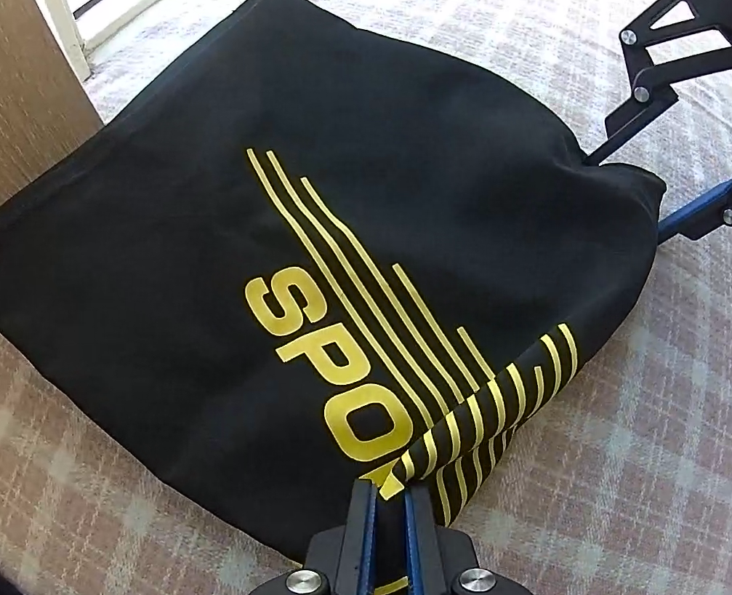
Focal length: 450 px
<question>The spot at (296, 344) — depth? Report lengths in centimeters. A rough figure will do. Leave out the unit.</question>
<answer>16</answer>
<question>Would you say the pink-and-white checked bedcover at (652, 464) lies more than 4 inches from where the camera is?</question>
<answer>yes</answer>
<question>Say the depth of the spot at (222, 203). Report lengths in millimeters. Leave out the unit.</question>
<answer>182</answer>
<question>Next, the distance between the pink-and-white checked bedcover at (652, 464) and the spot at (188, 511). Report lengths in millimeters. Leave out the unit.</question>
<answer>205</answer>
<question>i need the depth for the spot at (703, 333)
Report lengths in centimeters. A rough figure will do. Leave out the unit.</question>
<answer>20</answer>
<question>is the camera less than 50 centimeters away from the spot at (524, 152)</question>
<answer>yes</answer>
